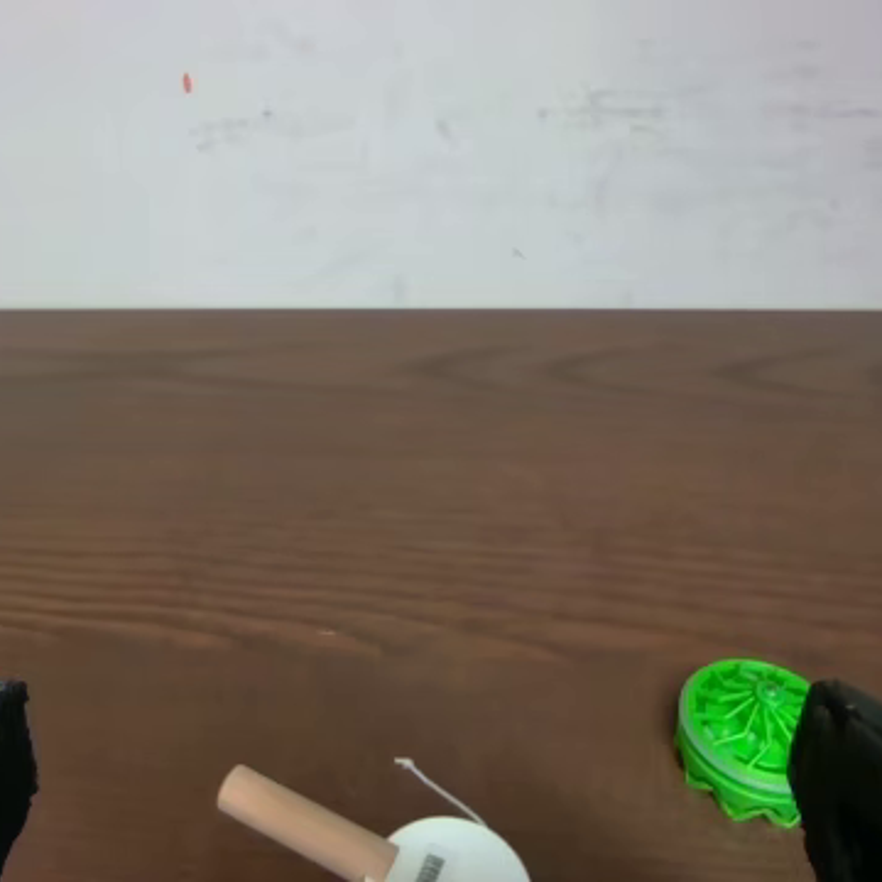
1. For the fingers to point straight at the stick toy located at (373, 844), how much horizontal and vertical travel is needed?
8mm to the left; 143mm down
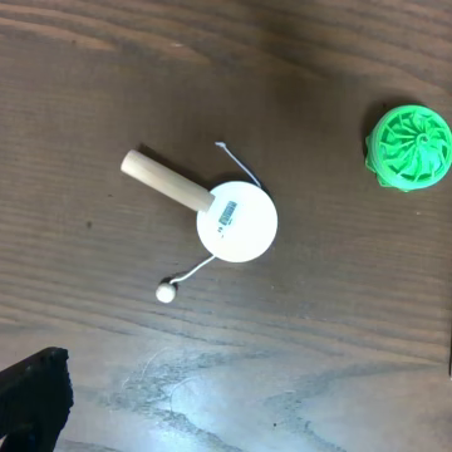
2. For the fingers to point straight at the ball, how much horizontal and vertical travel is needed?
92mm to the right; 7mm up
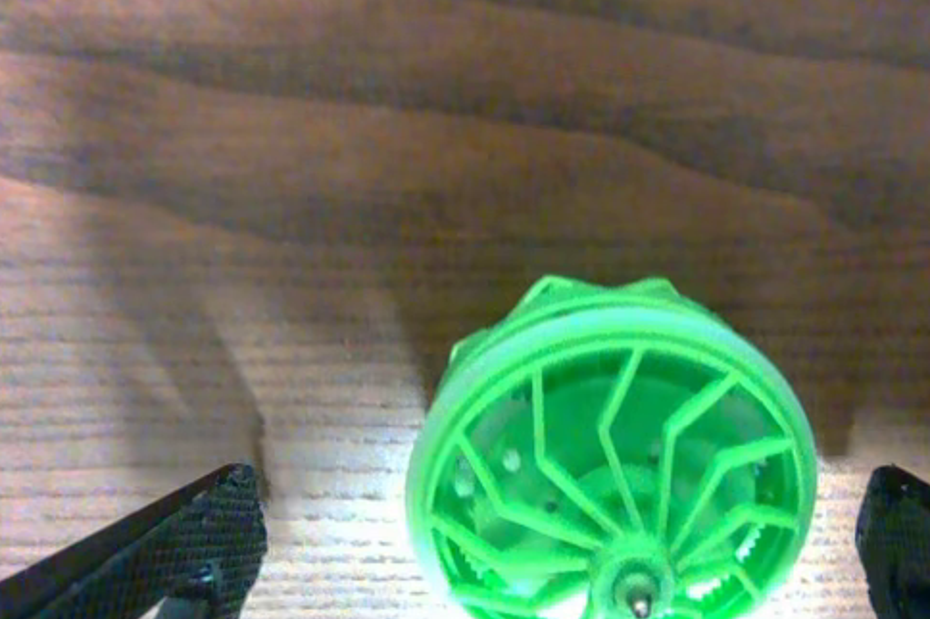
3. For the fingers to point straight at the green spoked wheel toy, how much horizontal and vertical travel is needed?
9mm to the right; 18mm up
